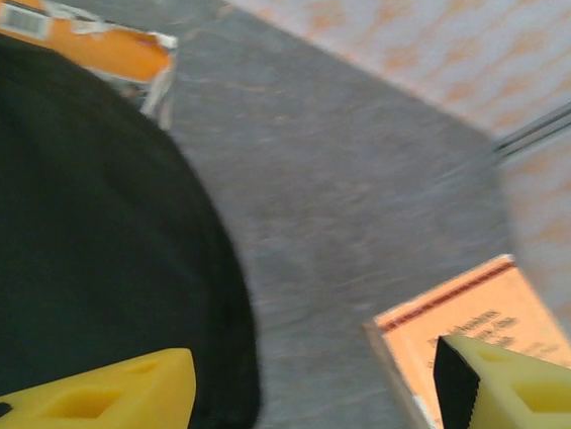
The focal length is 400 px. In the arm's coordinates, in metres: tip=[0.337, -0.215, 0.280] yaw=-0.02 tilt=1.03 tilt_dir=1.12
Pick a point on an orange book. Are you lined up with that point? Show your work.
Orange book: at (489, 304)
Spot straight below the gripper: (114, 384)
Gap right in the image ≈ 0.160 m
Gap up in the image ≈ 0.041 m
Image right, in the arm's axes = (cos(yaw), sin(yaw)) = (cos(-0.02), sin(-0.02)) = (1.000, -0.020)
Image up, in the arm's axes = (-sin(yaw), cos(yaw)) = (0.020, 1.000)
Move = gap right × image right + gap up × image up = 0.160 × (1.000, -0.020) + 0.041 × (0.020, 1.000) = (0.161, 0.038) m
Goal = tip + move = (0.337, -0.215) + (0.161, 0.038) = (0.498, -0.177) m
Distance to move = √(0.161² + 0.038²) = 0.165 m
Lined up (within 0.02 m)? 0.165 ≥ 0.02, so no
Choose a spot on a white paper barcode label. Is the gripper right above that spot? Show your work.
White paper barcode label: at (22, 20)
Spot straight below the gripper: (114, 384)
Gap right in the image ≈ -0.133 m
Gap up in the image ≈ 0.291 m
Image right, in the arm's axes = (cos(yaw), sin(yaw)) = (cos(-0.02), sin(-0.02)) = (1.000, -0.020)
Image up, in the arm's axes = (-sin(yaw), cos(yaw)) = (0.020, 1.000)
Move = gap right × image right + gap up × image up = -0.133 × (1.000, -0.020) + 0.291 × (0.020, 1.000) = (-0.127, 0.294) m
Goal = tip + move = (0.337, -0.215) + (-0.127, 0.294) = (0.210, 0.079) m
Distance to move = √((-0.127)² + 0.294²) = 0.320 m
Lined up (within 0.02 m)? 0.320 ≥ 0.02, so no
